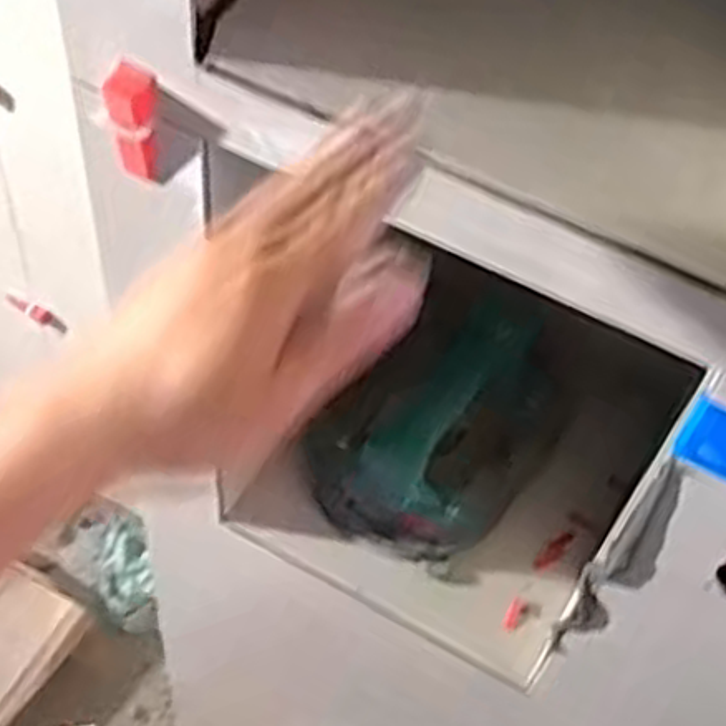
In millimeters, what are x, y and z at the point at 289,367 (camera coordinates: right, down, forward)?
(-25, 2, 365)

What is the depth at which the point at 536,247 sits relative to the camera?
471 mm

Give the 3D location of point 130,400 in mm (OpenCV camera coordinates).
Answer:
(-78, 12, 360)

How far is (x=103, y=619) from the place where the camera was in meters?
1.617

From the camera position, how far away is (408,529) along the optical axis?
0.823 meters

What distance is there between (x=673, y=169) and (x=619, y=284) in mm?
63

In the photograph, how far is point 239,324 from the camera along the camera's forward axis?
1.184 ft

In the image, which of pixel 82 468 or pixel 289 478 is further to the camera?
pixel 289 478

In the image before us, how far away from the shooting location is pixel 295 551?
833 mm

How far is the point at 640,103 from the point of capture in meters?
0.521

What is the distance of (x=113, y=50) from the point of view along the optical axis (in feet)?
1.700

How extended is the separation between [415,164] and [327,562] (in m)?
0.476

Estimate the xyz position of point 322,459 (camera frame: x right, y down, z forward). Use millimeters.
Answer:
(-31, 75, 838)

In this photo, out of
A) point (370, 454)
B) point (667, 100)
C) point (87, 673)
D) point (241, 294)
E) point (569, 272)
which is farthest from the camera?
point (87, 673)

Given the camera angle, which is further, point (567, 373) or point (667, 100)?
point (567, 373)

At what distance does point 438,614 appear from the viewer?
0.821 meters

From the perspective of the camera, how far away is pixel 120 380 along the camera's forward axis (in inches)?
14.18

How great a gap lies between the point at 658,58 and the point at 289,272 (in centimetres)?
25.4

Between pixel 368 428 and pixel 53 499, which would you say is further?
pixel 368 428

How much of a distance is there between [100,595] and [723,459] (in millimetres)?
1325

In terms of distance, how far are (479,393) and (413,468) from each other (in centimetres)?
7.9

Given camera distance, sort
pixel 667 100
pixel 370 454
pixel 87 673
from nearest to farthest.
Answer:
1. pixel 667 100
2. pixel 370 454
3. pixel 87 673

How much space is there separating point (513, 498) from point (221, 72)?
478 millimetres
